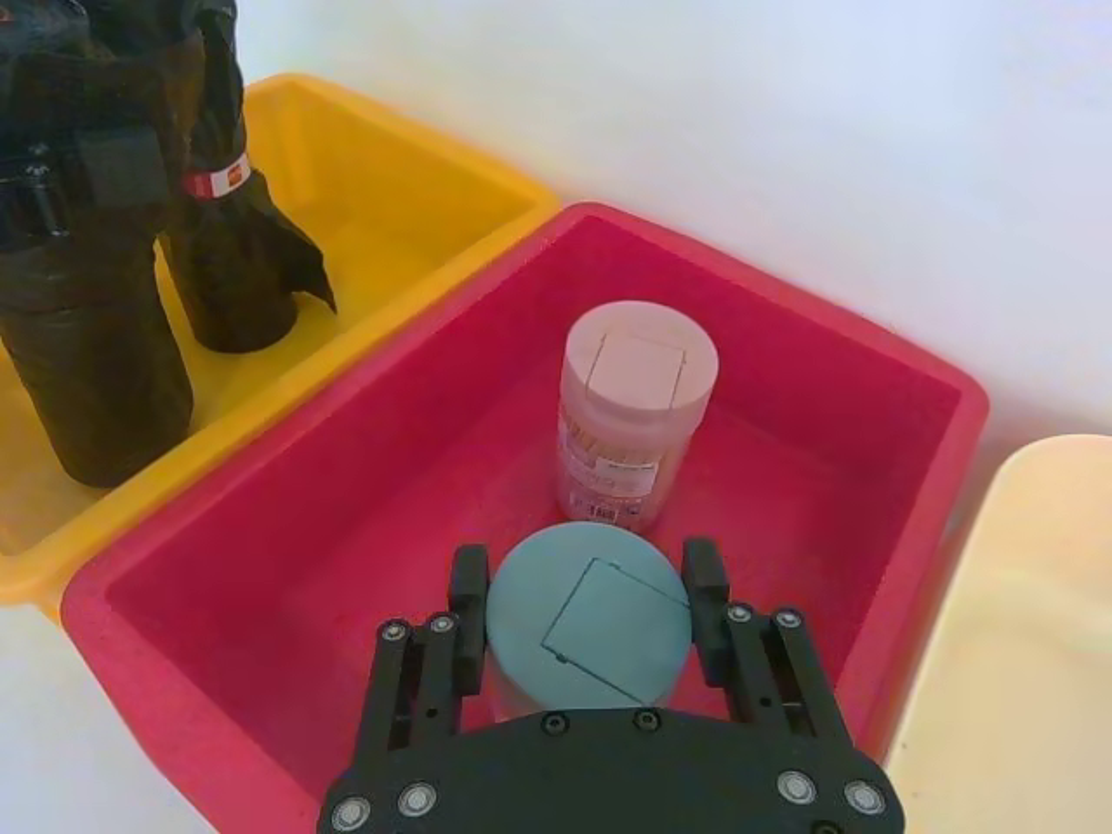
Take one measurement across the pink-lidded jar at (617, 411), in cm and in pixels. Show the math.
Real size: about 4.5 cm
Edge pixels: (559, 398), (697, 429)
Apparent size = sqrt((697 - 559)^2 + (429 - 398)^2) = 141 px
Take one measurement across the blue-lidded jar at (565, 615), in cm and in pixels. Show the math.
Real size: about 4.5 cm
Edge pixels: (485, 618), (688, 612)
Apparent size = sqrt((688 - 485)^2 + (618 - 612)^2) = 203 px
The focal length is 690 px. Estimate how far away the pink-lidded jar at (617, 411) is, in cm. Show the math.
Distance from the camera = focal length * real size / apparent size = 690 * 4.5 / 141 = 22.0 cm
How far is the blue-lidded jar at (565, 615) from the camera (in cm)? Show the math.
Distance from the camera = focal length * real size / apparent size = 690 * 4.5 / 203 = 15.3 cm
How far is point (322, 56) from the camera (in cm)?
36.2
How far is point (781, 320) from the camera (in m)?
0.260
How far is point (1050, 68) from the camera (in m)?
0.185
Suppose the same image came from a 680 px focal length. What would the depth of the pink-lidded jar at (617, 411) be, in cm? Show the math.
Distance from the camera = focal length * real size / apparent size = 680 * 4.5 / 141 = 21.7 cm
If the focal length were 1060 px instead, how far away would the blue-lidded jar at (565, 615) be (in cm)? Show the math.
Distance from the camera = focal length * real size / apparent size = 1060 * 4.5 / 203 = 23.5 cm
